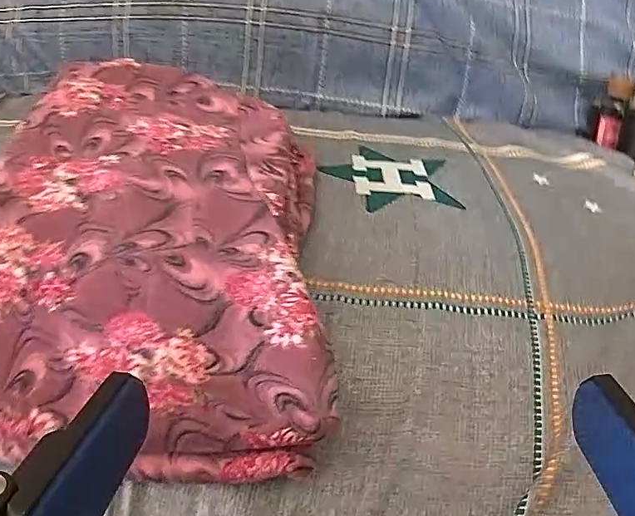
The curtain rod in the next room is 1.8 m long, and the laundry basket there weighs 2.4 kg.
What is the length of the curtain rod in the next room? The curtain rod is 1.8 m long.
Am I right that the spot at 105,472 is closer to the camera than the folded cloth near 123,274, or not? Yep.
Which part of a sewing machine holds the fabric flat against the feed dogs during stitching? The presser foot
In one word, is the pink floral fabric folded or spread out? Folded
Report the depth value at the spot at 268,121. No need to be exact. That's 34 centimeters.
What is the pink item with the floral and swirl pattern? It is a piece of patterned fabric.
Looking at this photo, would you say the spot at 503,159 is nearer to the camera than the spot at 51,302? Nope.
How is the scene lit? The scene is evenly lit, without any harsh shadows.
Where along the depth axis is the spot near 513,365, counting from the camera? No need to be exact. 24 centimeters.
